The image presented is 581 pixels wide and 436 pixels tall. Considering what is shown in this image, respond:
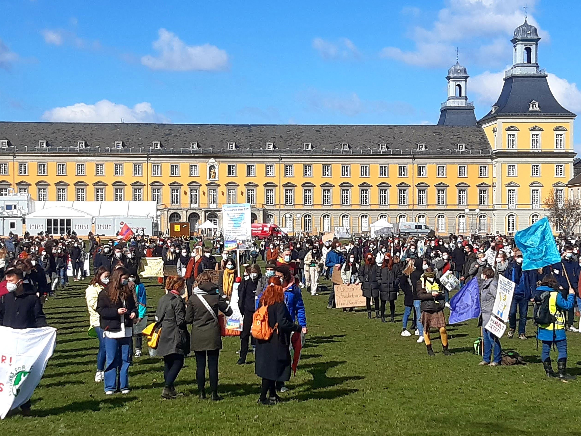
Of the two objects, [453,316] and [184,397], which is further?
[453,316]

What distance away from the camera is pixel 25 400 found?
1014cm

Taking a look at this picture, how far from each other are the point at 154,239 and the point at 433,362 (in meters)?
33.1

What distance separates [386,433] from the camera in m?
9.55

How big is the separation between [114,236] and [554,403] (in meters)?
61.7

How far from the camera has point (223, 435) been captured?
9355 mm

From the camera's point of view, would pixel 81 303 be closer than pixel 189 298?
No

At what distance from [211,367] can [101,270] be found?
8.89 feet

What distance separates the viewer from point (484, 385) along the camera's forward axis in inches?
480

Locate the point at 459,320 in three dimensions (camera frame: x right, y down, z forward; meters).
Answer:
(2.75, 1.66, 14.79)

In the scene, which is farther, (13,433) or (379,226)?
(379,226)

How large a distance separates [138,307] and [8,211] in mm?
62185

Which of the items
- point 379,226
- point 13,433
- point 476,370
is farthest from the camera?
point 379,226

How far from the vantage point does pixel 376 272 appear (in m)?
21.2

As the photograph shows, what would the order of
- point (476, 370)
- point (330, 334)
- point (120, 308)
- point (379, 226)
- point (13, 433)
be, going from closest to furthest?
point (13, 433)
point (120, 308)
point (476, 370)
point (330, 334)
point (379, 226)

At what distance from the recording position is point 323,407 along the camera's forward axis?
426 inches

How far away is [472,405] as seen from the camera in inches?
431

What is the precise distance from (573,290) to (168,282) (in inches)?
394

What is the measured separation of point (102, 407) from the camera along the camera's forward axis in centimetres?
1066

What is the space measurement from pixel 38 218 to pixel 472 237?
3714cm

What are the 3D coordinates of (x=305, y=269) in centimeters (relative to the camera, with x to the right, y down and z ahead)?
(52, 174, 3081)

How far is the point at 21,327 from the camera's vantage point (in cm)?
1084

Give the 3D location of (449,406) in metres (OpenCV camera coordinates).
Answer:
(1.89, 2.25, 10.86)
